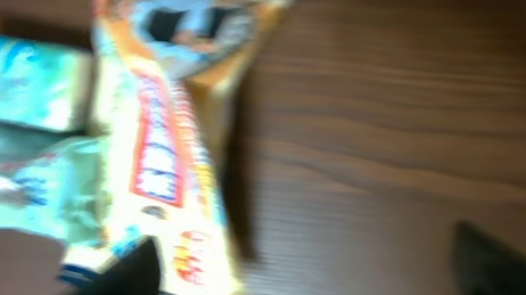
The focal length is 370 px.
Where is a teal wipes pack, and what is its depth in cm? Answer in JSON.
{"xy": [23, 78], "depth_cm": 23.1}
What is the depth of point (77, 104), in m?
0.235
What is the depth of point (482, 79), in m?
0.258
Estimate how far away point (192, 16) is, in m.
0.215
